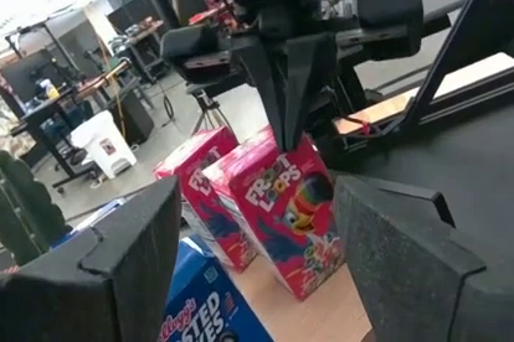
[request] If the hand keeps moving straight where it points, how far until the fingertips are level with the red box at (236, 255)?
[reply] Approx. 210 millimetres.
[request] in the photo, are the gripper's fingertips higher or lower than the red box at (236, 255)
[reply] Higher.
